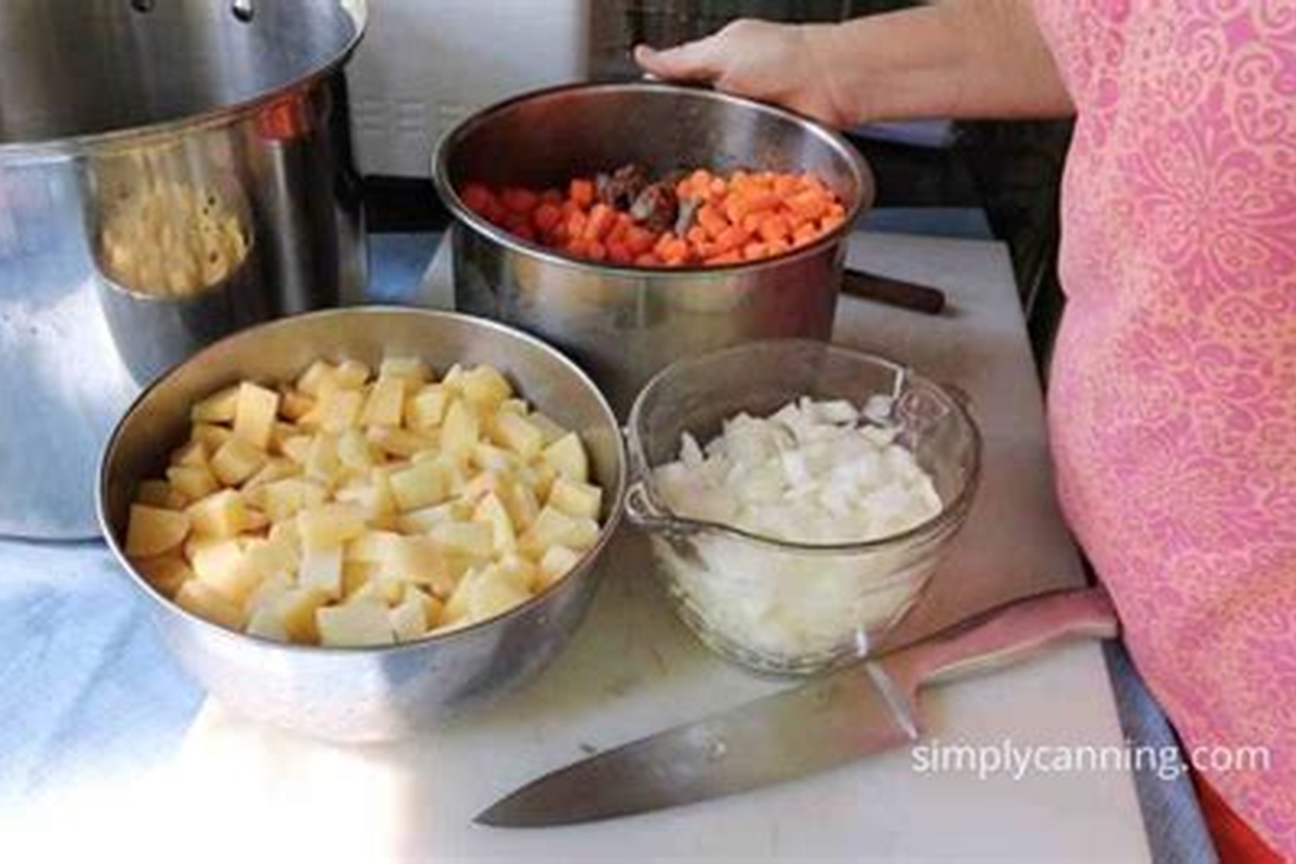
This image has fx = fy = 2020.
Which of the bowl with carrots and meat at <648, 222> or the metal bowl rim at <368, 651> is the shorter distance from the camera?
the metal bowl rim
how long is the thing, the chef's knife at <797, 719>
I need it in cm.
30.7 centimeters
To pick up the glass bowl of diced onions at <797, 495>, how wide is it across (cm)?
16.0 centimeters
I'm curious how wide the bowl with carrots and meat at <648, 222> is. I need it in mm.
219 millimeters
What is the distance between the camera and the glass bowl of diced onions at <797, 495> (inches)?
38.4 inches
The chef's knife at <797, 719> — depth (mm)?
946 millimeters
